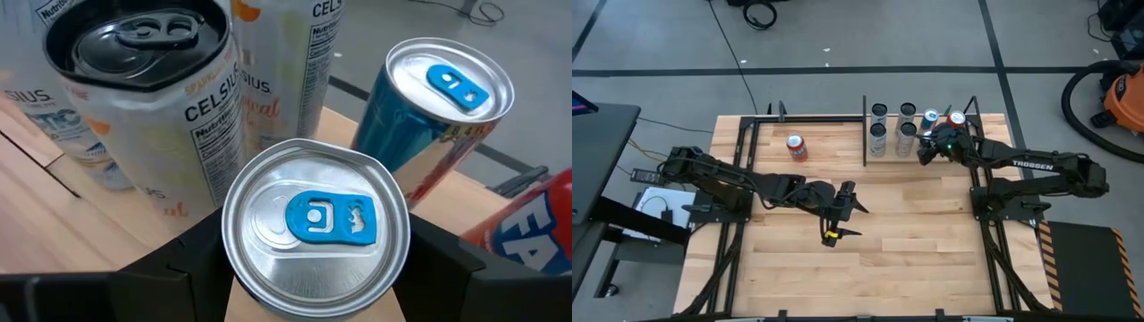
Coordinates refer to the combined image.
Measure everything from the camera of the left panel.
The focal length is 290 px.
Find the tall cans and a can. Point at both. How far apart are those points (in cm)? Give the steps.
Tall cans: pixel (153, 107), depth ≈ 8.6 cm
Can: pixel (314, 230), depth ≈ 8.1 cm
Offset in the image plane ≈ 5.9 cm
Depth offset = 8.6 − 8.1 = 0.5 cm
Straight-line distance = √(offset in the image plane² + depth offset²) = √(5.9² + 0.5²) = 5.9 cm
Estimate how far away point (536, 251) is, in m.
0.126
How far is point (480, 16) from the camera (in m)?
2.075
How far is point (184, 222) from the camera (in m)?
0.146
